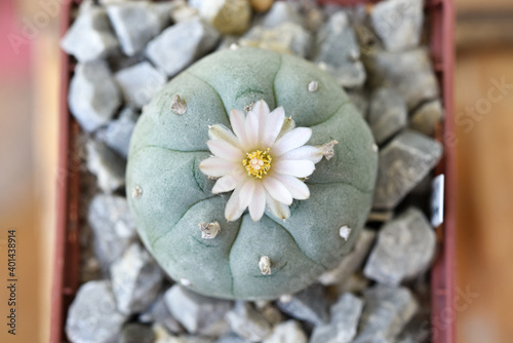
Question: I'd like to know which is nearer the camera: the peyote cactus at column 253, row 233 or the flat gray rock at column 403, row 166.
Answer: The peyote cactus.

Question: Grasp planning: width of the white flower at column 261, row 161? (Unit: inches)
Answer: 0.8 inches

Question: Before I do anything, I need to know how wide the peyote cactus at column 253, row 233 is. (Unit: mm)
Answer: Around 47 millimetres, I'd say.

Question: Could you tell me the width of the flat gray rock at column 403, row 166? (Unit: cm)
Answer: The flat gray rock at column 403, row 166: about 1.1 centimetres.

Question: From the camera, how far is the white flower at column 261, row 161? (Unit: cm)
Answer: I'd estimate 14.1 centimetres.

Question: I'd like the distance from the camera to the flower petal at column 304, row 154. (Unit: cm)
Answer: Approximately 14.1 centimetres.

